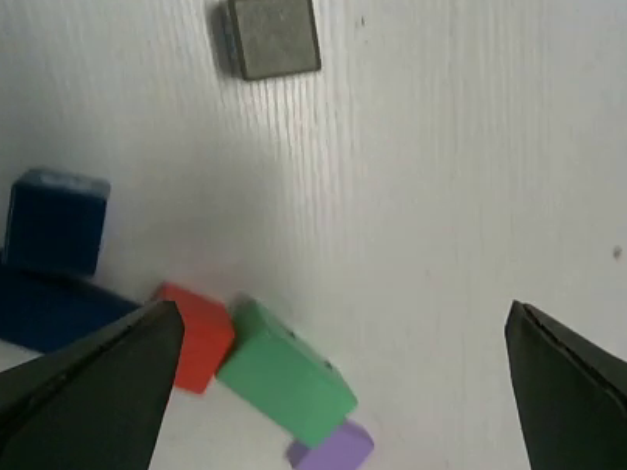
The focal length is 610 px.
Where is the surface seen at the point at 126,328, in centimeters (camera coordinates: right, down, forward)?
(-3.7, 1.9, 12.5)

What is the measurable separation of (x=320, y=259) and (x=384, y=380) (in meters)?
0.07

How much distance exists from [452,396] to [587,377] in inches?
9.15

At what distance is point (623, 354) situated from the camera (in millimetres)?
340

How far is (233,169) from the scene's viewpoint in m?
0.25

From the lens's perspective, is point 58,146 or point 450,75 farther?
point 450,75

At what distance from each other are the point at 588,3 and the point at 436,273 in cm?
14.5

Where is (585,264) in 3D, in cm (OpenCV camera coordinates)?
(14.7, 1.6, 31.5)

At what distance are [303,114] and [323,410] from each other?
126 millimetres

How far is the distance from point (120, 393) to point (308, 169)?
15.9 centimetres

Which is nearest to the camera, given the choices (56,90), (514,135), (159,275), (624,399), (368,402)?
(624,399)

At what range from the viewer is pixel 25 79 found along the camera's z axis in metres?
0.23

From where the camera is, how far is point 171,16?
23.2cm

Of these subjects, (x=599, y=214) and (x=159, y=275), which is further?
(x=599, y=214)

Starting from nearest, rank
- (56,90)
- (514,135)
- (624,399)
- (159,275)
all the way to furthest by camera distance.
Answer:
1. (624,399)
2. (56,90)
3. (159,275)
4. (514,135)

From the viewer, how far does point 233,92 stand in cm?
24.5

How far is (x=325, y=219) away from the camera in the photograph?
0.27 metres

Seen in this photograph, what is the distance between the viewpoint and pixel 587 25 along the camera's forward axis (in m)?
0.28

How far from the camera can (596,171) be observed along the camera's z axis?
300 mm

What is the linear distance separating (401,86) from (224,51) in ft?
0.25

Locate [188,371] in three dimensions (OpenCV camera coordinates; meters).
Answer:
(-0.048, 0.053, 0.241)

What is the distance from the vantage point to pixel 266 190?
25.9 centimetres

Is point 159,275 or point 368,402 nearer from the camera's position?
point 159,275
